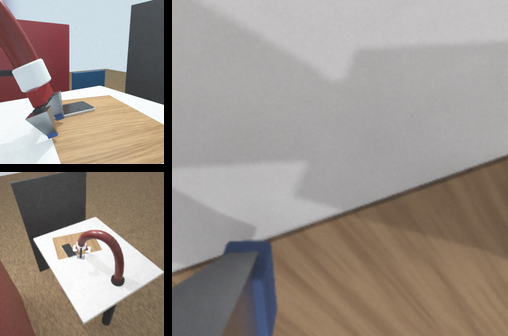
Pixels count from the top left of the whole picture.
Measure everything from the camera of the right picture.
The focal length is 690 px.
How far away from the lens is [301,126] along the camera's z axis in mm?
141

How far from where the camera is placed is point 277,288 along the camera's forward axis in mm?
183

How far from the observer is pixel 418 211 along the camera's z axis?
0.160m

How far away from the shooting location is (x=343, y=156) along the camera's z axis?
14.8 centimetres

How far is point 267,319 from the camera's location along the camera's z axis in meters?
0.154

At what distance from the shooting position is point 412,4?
11.9 cm
